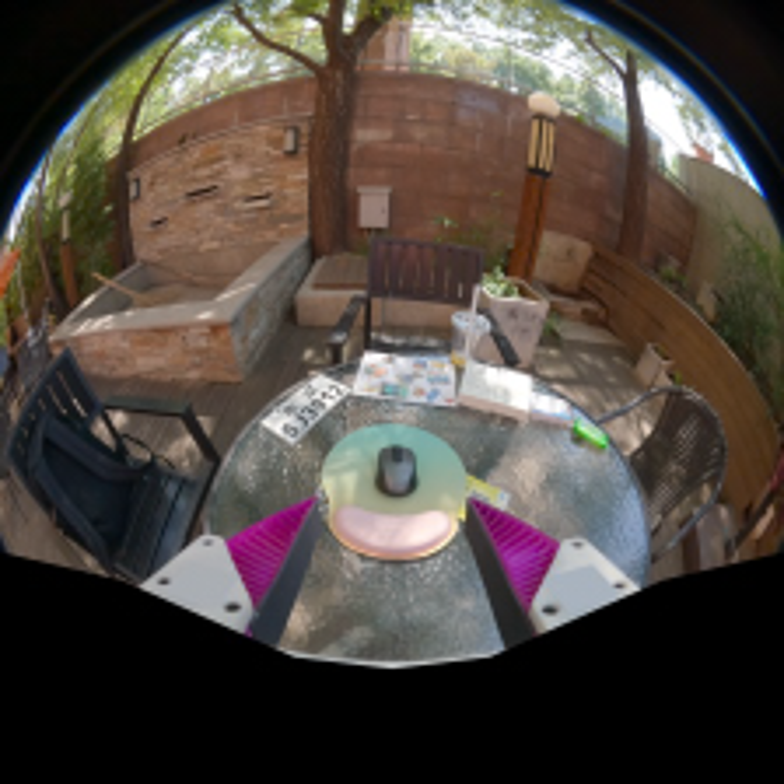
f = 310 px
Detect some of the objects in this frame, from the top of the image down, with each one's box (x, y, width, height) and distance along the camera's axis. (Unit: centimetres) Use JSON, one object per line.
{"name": "black chair", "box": [326, 238, 192, 130], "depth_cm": 120.4}
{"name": "green object", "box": [483, 266, 39, 32], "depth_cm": 180.7}
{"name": "stone planter", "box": [472, 276, 78, 92], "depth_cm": 176.1}
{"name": "sticker sheet", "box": [354, 354, 101, 52], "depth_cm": 65.6}
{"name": "white book", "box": [458, 360, 74, 60], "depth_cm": 61.3}
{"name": "sticker sheet", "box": [262, 374, 88, 70], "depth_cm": 59.3}
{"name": "green object", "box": [574, 420, 35, 28], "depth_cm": 55.0}
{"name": "green mouse pad", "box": [322, 424, 144, 136], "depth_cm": 38.6}
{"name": "black computer mouse", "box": [374, 444, 42, 53], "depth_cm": 44.2}

